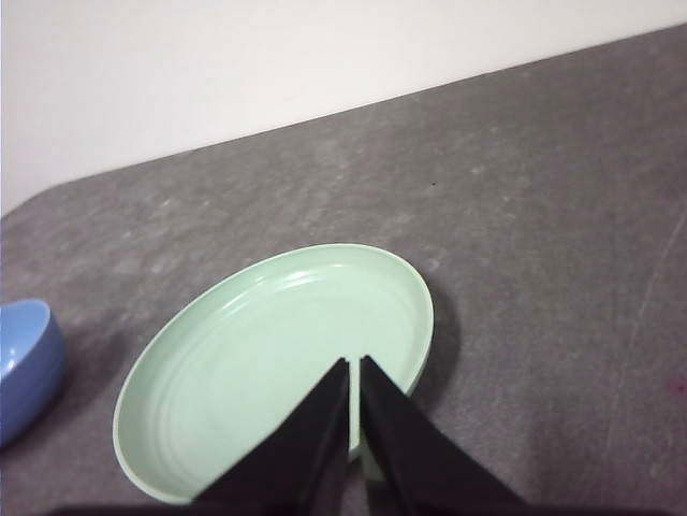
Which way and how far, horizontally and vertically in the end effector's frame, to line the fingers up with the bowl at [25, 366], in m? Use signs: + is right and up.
[-0.214, -0.109]
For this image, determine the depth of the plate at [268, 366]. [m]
0.313
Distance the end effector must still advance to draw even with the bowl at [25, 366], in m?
0.166
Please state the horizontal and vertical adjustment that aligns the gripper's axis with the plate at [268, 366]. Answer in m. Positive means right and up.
[-0.054, -0.107]
